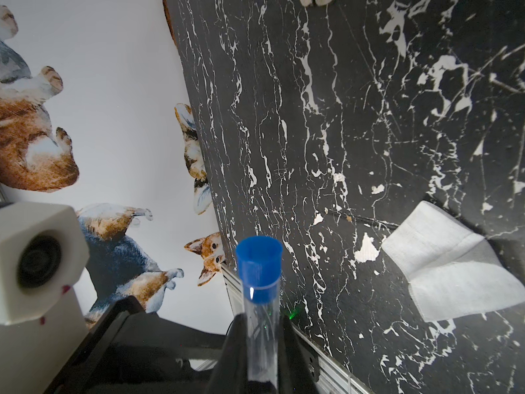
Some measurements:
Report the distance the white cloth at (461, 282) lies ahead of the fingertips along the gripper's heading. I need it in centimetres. 7.1 centimeters
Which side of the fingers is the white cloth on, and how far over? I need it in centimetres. 15.9 centimeters right
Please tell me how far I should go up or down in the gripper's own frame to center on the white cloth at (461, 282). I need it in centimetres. 4.8 centimeters down
